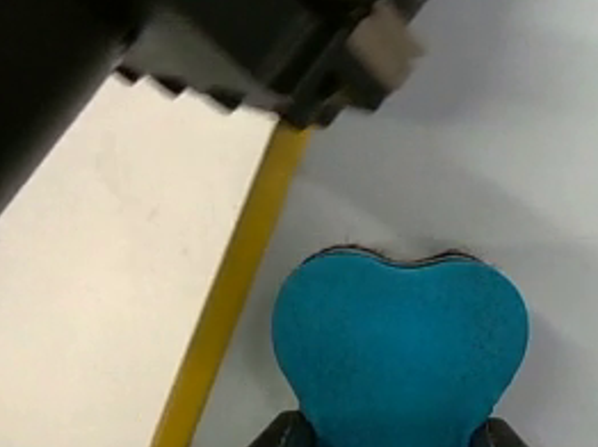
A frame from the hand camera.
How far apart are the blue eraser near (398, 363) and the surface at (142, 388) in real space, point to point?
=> 24.3 cm
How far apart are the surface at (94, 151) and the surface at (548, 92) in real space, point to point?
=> 26.0 cm
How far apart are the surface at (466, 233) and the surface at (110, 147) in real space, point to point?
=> 25.0 cm
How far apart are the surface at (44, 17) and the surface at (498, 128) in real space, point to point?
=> 8.8 cm
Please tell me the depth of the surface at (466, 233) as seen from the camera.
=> 16.3 cm
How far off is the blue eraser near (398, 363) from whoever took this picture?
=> 13.3 cm
